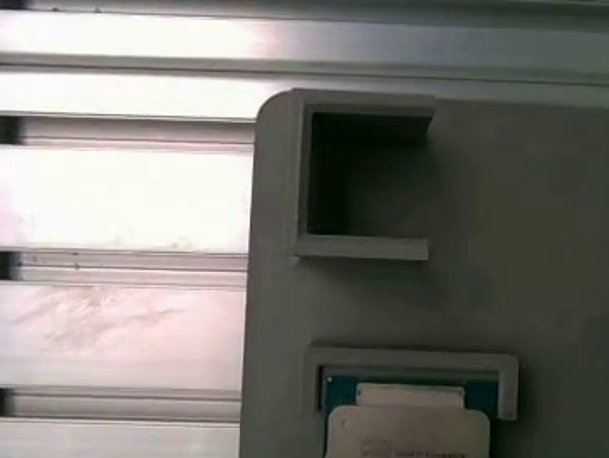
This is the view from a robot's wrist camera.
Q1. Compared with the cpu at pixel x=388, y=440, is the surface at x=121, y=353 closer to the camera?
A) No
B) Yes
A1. A

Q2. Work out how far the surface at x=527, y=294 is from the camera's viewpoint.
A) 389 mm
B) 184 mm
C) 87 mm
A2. B

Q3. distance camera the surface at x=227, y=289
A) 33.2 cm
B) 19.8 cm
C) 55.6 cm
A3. B

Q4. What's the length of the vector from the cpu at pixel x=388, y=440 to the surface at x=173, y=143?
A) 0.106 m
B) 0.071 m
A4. A

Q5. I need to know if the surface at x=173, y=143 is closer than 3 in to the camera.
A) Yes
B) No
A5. B

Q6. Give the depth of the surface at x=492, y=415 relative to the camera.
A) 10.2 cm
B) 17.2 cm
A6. B

